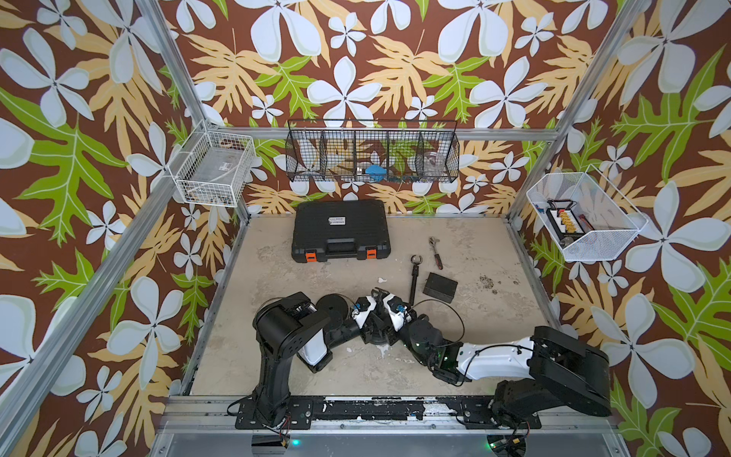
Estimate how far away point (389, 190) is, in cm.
117.1
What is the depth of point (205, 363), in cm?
85.6
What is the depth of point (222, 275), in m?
1.10
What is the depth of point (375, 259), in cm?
107.4
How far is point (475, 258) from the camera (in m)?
1.09
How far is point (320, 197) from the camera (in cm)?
120.6
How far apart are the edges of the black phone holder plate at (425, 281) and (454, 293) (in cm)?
10.5
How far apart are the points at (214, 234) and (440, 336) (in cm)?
86.8
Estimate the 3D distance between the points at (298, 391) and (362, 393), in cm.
18.3
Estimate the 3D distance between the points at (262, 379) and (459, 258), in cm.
80.5
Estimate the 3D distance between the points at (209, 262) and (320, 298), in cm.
42.6
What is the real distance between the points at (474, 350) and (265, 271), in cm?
77.3
